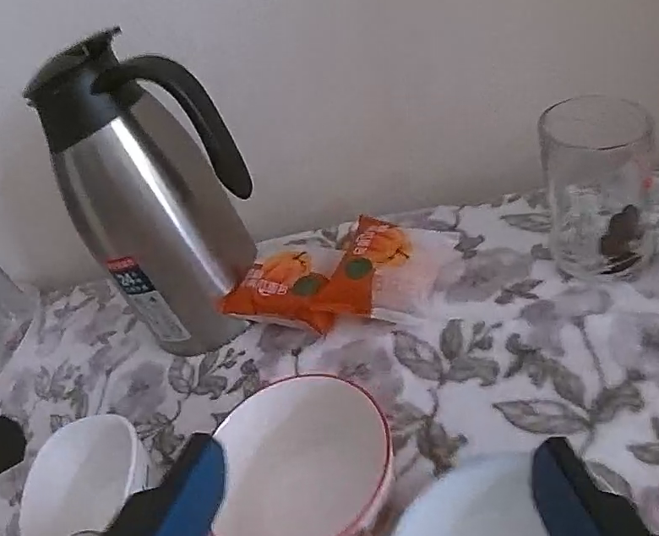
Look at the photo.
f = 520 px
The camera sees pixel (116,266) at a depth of 39 cm.
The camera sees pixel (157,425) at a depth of 40 cm.
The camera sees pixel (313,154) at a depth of 51 cm.
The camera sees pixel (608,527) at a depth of 7 cm.
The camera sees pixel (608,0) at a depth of 36 cm.
